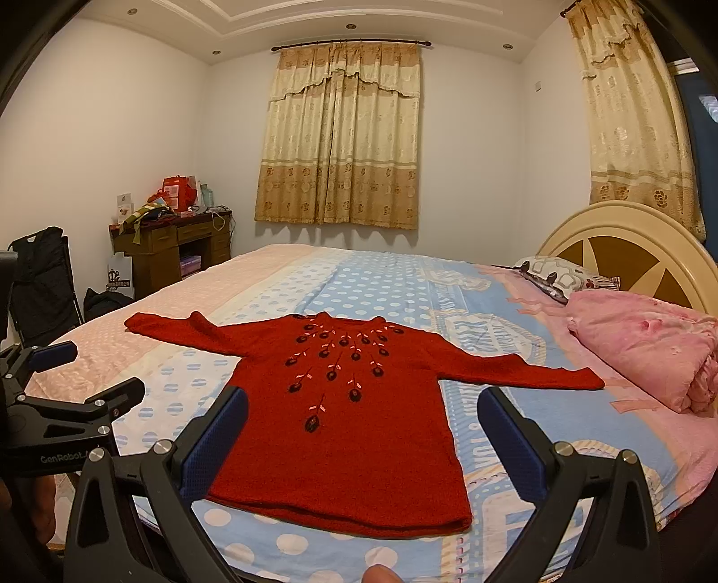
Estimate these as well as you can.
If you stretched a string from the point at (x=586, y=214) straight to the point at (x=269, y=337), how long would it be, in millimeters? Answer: about 1574 mm
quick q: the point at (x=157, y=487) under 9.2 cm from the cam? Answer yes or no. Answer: yes
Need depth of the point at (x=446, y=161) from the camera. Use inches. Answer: about 78.3 in
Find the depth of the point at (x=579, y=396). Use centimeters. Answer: about 38.3 cm
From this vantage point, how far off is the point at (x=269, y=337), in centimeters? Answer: about 56.0 cm
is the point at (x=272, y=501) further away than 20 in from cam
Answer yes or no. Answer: no
